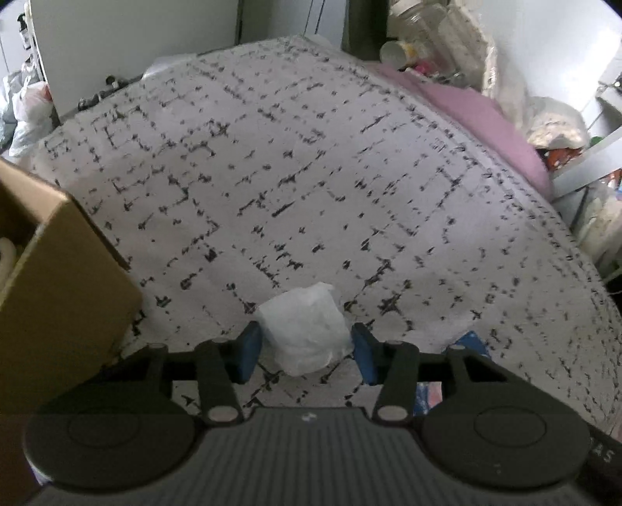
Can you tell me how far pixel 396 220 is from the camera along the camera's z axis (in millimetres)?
208

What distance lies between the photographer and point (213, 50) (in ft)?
3.432

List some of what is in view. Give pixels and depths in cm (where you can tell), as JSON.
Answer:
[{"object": "bed", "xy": [311, 187], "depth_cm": 21.0}, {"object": "white wad", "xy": [305, 331], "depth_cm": 13.7}, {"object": "pink pillow", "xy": [486, 121], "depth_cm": 32.6}, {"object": "cardboard box", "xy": [58, 296]}]

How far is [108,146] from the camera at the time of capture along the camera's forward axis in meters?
0.201

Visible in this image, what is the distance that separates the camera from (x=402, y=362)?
8.4 cm

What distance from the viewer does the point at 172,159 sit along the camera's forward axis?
8.08 inches

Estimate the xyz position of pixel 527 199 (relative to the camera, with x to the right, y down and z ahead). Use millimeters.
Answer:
(250, -68, 255)

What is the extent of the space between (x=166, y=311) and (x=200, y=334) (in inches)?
1.01

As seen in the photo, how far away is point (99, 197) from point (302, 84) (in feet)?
0.751

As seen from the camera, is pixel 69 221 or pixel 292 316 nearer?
pixel 69 221

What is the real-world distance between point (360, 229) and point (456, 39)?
466 mm

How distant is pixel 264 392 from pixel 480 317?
154 mm

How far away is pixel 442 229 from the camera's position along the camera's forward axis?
212mm

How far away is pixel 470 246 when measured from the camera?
209 millimetres

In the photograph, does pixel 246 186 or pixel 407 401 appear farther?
pixel 246 186

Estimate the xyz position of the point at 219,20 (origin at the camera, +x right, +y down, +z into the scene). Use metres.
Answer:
(-0.399, -1.077, 0.925)

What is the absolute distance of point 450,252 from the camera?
203 mm
